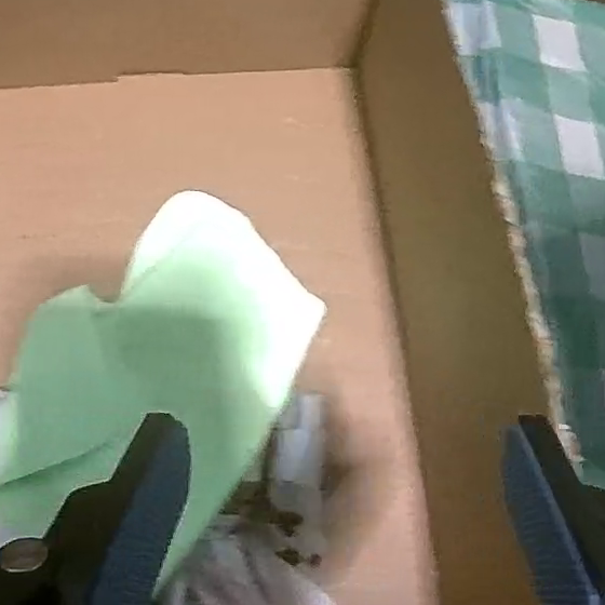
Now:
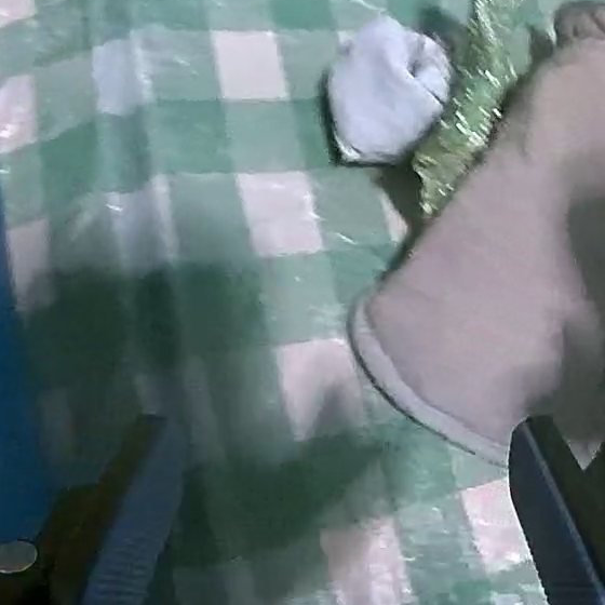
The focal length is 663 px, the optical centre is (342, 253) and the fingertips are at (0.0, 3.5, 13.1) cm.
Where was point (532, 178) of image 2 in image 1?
out of view
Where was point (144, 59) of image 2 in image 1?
[512, 125]
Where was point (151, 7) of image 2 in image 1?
[512, 83]
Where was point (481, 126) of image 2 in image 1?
out of view
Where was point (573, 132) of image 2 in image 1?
out of view
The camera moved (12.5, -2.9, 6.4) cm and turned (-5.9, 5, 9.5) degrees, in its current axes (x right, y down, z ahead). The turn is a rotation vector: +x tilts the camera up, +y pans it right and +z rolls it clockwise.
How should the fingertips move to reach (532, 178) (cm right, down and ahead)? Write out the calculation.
Match in image 1: out of view, so can't triangulate
Estimated depth: about 24.8 cm
Right of the camera: about 7.3 cm
Down from the camera: about -2.9 cm
Offset = (right, down, depth) - fingertips = (7.3, -2.9, 24.8) - (0.0, 3.5, 13.1) = (7.3, -6.4, 11.7) cm
Would the fingertips close on that exact spot? no
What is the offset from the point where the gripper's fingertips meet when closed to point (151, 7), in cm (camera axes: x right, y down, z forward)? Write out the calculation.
Match in image 1: (512, 83)
Lens distortion: too large to triangulate
Estimated depth: about 26.5 cm
Right of the camera: about -8.2 cm
Down from the camera: about -10.7 cm
Offset = (right, down, depth) - fingertips = (-8.2, -10.7, 26.5) - (0.0, 3.5, 13.1) = (-8.2, -14.2, 13.4) cm
Would the fingertips close on that exact spot? no
